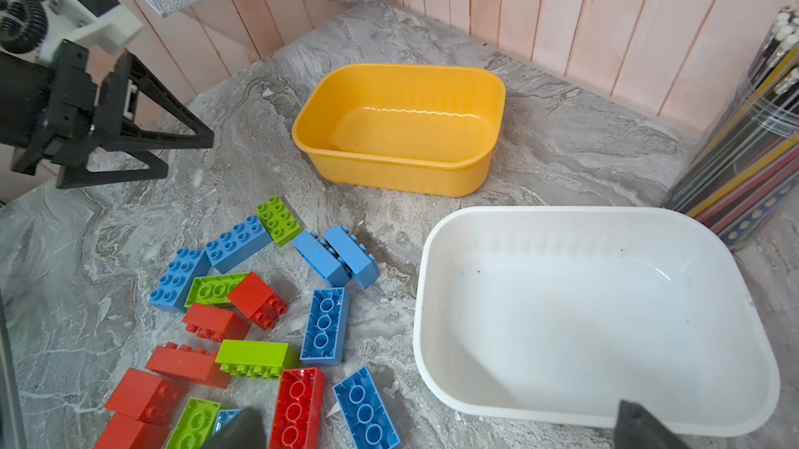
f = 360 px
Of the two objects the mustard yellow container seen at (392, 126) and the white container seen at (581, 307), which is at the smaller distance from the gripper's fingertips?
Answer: the white container
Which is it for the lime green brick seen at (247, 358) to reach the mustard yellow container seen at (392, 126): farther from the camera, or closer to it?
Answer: farther
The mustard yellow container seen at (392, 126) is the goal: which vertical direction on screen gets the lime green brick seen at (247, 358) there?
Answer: up
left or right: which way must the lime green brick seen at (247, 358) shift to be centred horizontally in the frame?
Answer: right
